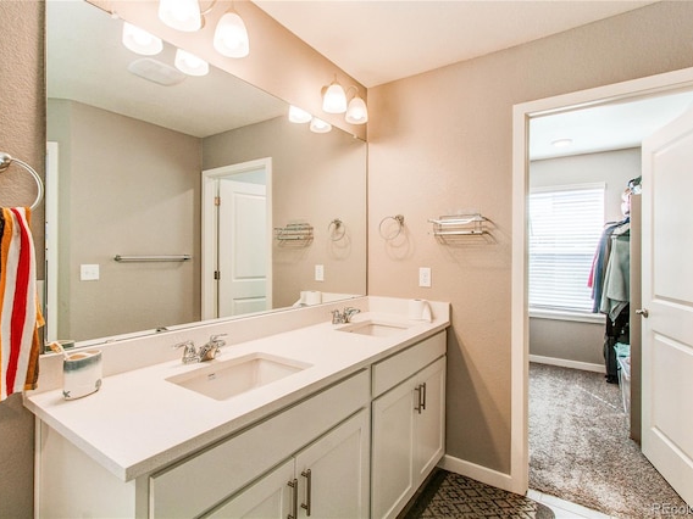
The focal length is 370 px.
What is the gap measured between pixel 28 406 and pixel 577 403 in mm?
3731

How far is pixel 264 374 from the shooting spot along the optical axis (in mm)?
1511

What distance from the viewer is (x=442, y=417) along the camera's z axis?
2.19 metres

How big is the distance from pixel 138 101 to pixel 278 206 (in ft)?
2.74

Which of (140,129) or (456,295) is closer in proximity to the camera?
(140,129)

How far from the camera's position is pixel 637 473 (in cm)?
218

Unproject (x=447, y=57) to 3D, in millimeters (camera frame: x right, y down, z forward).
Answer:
(591, -1188, 2159)

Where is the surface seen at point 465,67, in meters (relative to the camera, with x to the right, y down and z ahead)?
(0.71, -1.14, 2.18)

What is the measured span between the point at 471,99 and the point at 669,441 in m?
2.24

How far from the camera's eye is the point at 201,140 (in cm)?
156

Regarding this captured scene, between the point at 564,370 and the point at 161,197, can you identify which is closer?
the point at 161,197

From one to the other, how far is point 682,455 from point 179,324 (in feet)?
8.49

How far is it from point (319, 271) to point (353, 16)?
4.50 feet

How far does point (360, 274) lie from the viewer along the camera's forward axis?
8.27ft

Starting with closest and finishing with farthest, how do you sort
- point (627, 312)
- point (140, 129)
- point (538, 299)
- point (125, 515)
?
point (125, 515) → point (140, 129) → point (627, 312) → point (538, 299)

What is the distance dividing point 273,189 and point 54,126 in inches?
40.0

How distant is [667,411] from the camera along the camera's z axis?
81.7 inches

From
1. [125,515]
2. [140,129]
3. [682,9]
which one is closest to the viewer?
[125,515]

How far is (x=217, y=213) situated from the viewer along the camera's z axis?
1641 millimetres

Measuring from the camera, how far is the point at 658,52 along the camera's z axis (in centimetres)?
170

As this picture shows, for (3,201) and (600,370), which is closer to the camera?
(3,201)

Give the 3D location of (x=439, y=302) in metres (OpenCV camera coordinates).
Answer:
(0.58, 0.27, 2.27)

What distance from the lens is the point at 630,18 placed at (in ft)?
5.74
